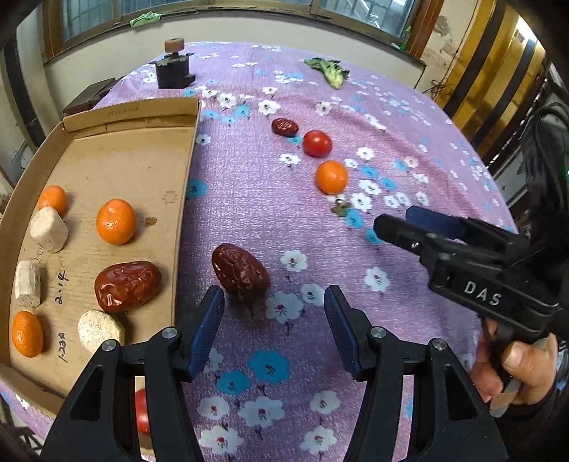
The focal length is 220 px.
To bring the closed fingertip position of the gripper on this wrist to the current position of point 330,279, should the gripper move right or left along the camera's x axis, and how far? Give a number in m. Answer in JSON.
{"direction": "right", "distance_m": 0.043}

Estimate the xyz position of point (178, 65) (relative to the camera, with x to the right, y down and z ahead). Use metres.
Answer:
(-0.148, -0.261, 0.242)

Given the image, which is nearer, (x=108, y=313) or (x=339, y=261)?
(x=108, y=313)

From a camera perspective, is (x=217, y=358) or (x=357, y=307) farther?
(x=357, y=307)

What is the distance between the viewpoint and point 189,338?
0.074 meters

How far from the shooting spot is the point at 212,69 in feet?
1.104

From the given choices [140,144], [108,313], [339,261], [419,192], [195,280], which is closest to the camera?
[108,313]

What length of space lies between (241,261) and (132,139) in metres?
0.201

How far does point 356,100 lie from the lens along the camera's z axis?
0.342 meters

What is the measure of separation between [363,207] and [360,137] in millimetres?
117

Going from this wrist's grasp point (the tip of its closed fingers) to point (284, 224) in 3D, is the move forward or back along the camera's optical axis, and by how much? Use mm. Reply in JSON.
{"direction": "forward", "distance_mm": 48}

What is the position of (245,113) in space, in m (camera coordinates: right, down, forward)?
(-0.037, -0.154, 0.252)

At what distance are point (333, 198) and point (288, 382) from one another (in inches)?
6.34

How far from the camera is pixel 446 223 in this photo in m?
0.143

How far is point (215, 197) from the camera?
18.2cm

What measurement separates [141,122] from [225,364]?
265mm

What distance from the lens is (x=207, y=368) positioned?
11.6 cm

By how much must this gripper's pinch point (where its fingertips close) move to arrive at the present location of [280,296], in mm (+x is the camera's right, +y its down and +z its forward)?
(5, 9, 17)

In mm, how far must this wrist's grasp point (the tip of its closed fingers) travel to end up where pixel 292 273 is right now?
31

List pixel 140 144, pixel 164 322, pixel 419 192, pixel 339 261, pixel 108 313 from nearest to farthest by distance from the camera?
pixel 108 313
pixel 164 322
pixel 339 261
pixel 140 144
pixel 419 192

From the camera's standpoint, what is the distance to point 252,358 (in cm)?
12.5

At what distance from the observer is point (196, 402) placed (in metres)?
0.102

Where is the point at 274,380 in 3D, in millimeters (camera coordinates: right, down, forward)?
(1, 95, 118)

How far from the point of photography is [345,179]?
0.625 feet

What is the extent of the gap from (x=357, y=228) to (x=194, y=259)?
139 millimetres

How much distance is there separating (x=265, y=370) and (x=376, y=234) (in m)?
0.121

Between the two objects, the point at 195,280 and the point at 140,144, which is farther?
the point at 140,144
